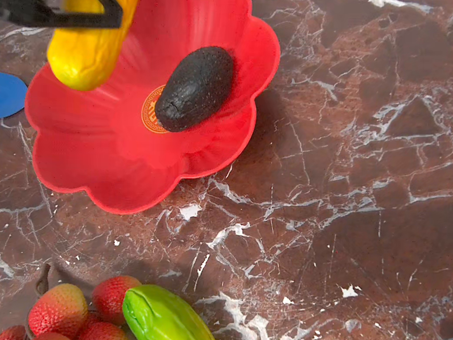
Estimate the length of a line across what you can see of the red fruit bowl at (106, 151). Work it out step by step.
Real span ≈ 23.5 cm
Opposite edges: (52, 189), (250, 14)
Span in pixels = √((250 − 52)² + (189 − 14)²) = 264 px
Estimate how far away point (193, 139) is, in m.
0.31
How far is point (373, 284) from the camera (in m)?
0.24
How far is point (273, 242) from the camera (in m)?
0.26
